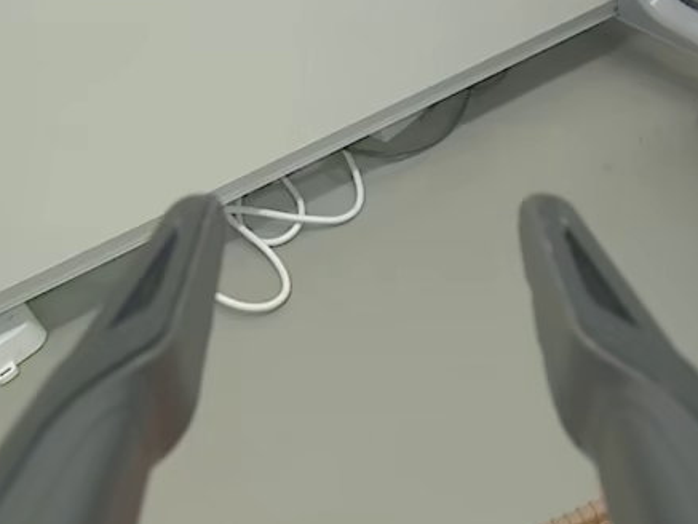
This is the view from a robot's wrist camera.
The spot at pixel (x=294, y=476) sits 59.1 centimetres from the camera.
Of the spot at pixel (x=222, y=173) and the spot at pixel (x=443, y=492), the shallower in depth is the spot at pixel (x=443, y=492).
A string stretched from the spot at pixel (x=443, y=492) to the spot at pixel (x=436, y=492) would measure 0.4 centimetres.
